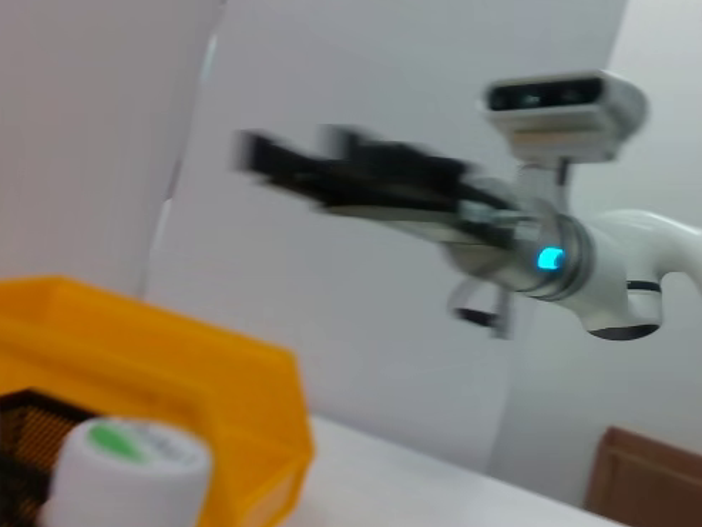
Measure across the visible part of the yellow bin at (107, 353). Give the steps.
Real size ≈ 23.0 cm
Edge pixels: (42, 278), (290, 510)
Apparent size = √((290 - 42)² + (510 - 278)²) = 340 px
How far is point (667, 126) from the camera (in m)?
2.474
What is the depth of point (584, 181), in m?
2.517
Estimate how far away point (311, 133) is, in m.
0.888
